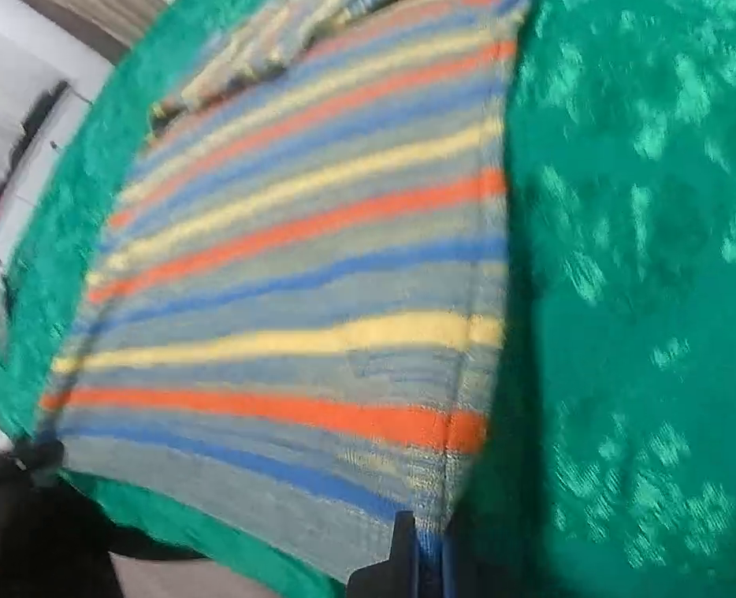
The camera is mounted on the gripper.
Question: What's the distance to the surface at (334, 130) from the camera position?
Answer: 24.9 centimeters

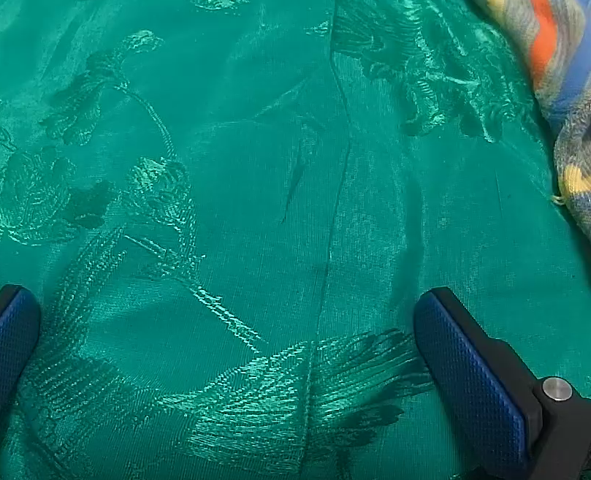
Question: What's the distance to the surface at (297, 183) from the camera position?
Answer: 11.3 centimeters

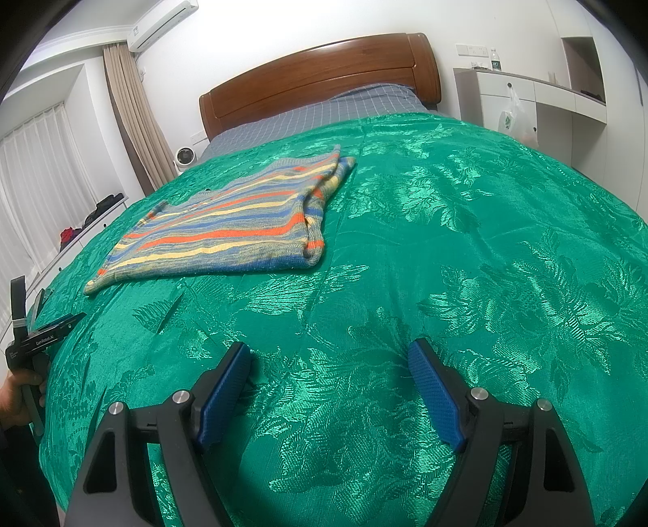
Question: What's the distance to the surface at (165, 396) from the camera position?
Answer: 9.8 centimeters

